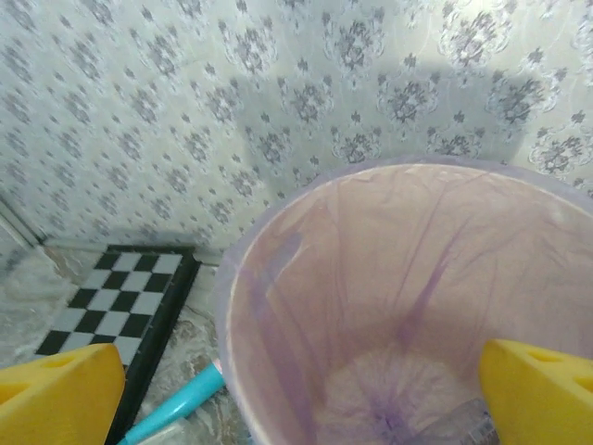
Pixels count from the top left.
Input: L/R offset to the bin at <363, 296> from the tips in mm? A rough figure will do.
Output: right: 77 millimeters
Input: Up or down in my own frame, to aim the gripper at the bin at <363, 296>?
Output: down
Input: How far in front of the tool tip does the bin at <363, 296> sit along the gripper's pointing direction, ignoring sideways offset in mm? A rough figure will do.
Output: ~276 millimeters
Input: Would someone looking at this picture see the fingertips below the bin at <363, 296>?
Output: yes
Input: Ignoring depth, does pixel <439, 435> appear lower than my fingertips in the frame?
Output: yes
